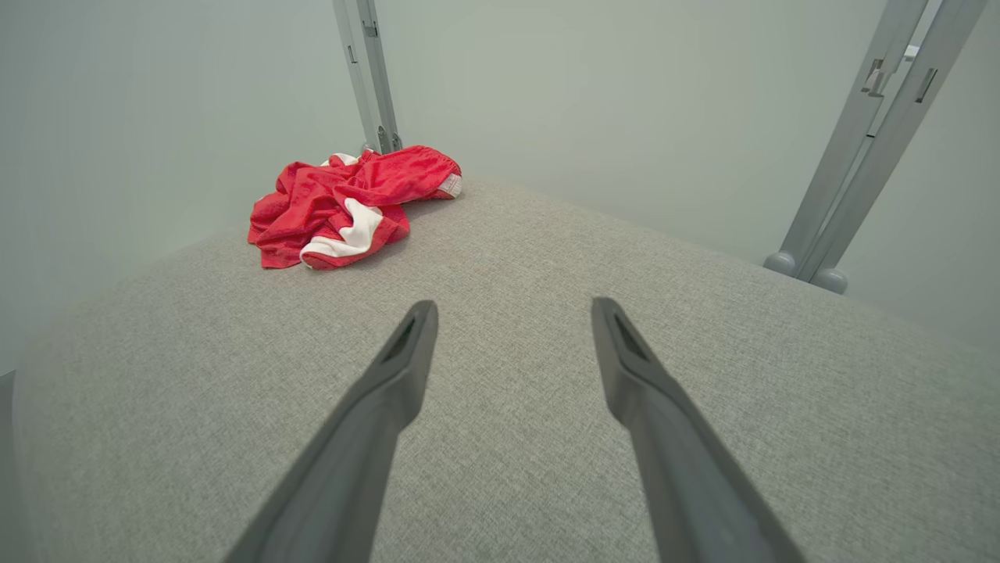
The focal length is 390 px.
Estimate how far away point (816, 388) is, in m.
0.223
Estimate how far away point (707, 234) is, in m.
0.636
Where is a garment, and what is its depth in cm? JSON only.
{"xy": [331, 216], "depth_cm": 34.8}
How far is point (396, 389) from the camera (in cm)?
8.0
